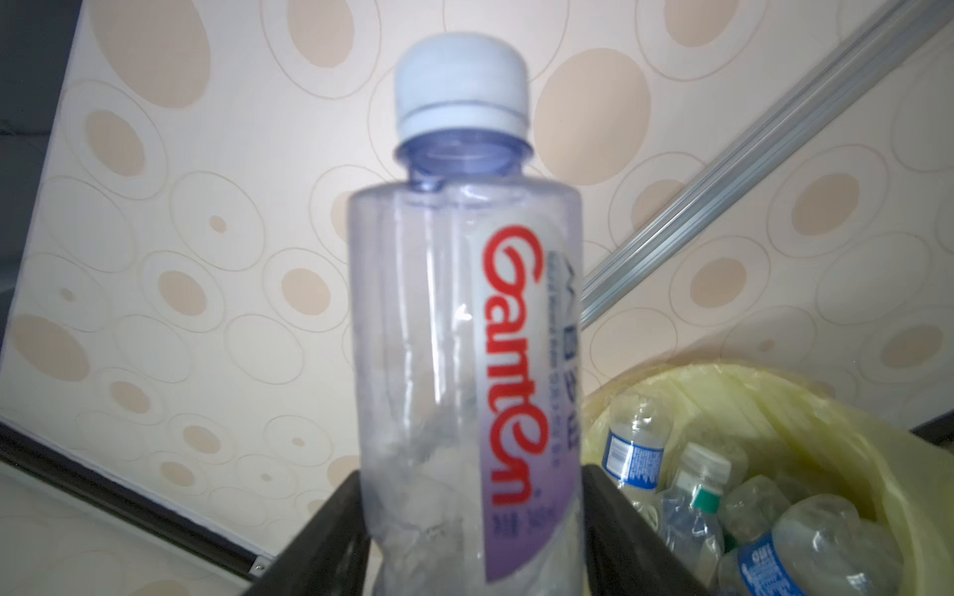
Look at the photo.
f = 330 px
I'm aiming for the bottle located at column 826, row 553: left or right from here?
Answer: right
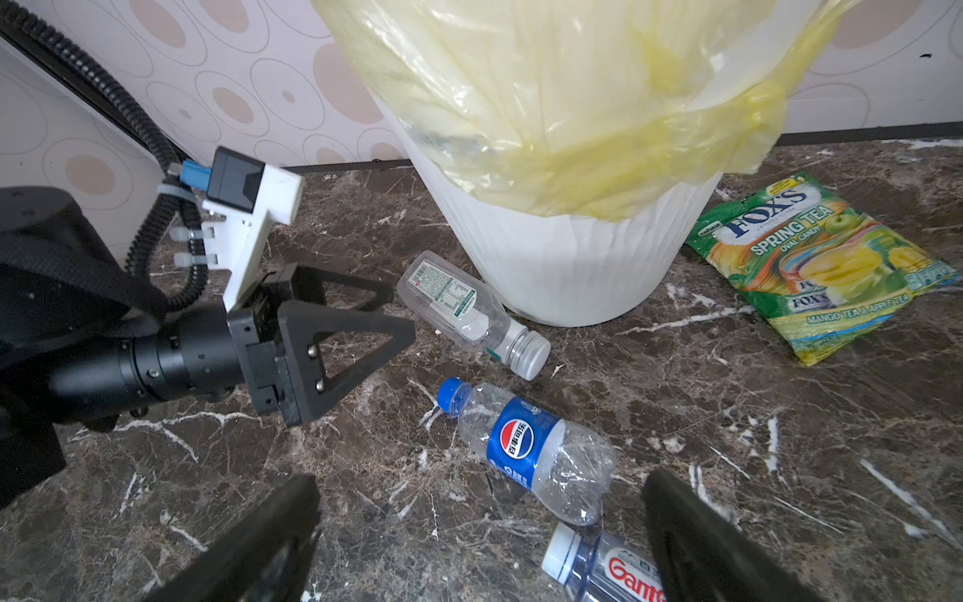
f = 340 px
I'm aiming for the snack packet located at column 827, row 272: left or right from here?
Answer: right
